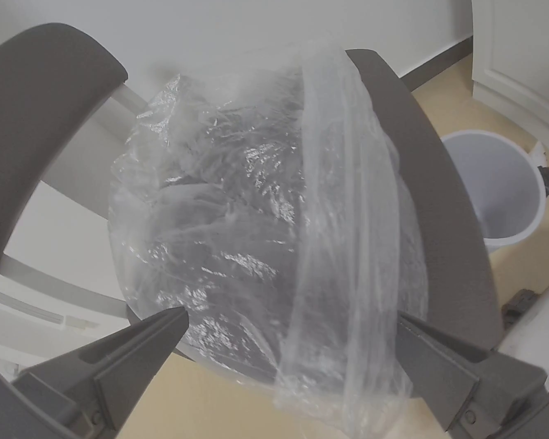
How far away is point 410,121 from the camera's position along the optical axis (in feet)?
0.475

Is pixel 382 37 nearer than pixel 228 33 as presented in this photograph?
No

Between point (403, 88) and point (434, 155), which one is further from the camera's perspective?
point (403, 88)

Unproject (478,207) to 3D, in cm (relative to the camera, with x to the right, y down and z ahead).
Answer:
(50.3, -2.2, 39.2)

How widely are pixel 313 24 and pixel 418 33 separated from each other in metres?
0.435

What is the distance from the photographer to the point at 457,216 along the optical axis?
0.099 meters

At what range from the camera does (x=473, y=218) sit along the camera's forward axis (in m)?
0.095

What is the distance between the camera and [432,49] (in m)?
0.547

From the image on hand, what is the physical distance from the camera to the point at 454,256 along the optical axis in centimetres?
9.1

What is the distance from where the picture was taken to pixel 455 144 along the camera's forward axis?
31.4cm

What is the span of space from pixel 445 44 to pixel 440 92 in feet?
0.750

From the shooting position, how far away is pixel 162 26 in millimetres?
342

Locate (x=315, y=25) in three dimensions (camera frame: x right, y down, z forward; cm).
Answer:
(10.6, -52.2, 43.5)

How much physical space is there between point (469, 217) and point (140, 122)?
0.343 metres

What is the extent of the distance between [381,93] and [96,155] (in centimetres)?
56.9

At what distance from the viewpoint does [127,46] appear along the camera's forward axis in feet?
1.124

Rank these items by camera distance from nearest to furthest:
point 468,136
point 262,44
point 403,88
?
point 403,88
point 468,136
point 262,44

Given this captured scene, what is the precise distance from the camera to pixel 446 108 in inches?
22.39

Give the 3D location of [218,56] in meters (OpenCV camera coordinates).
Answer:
(-0.145, -0.407, 0.440)

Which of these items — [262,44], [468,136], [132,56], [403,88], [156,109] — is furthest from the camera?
[262,44]

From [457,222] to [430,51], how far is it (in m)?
0.936

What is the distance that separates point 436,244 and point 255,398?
0.661m
